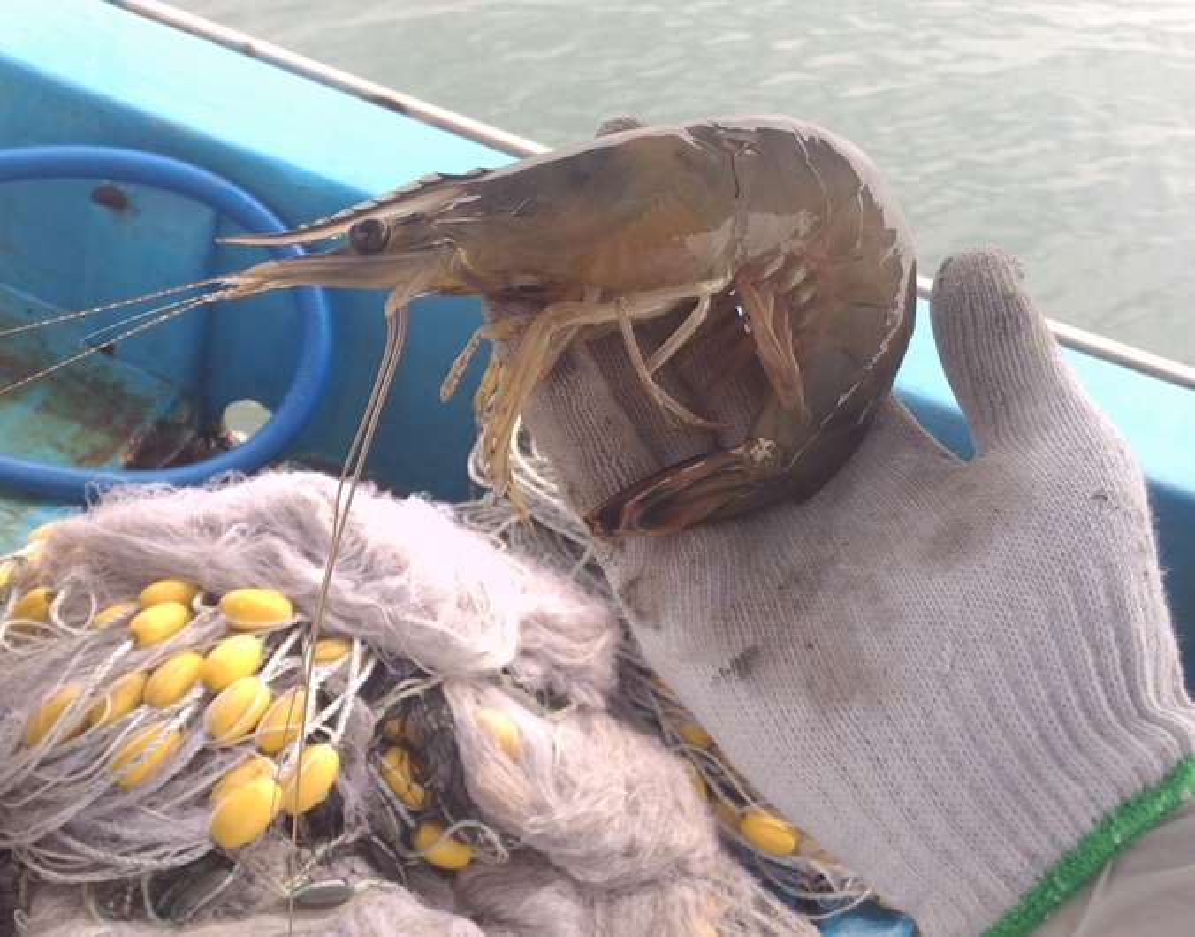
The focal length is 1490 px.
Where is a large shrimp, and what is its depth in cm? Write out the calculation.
Location: (649, 260)
Endpoints: (230, 239), (909, 324)
Size in the image = sqrt((909 - 230)**2 + (324 - 239)**2) = 684 px
Real size ~ 17.5 cm
Depth = focal length * real size / size in the image = 1490 * 17.5 / 684 = 38.1 cm
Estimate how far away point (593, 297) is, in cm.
37.9
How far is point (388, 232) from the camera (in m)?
0.351
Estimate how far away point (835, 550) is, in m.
0.359
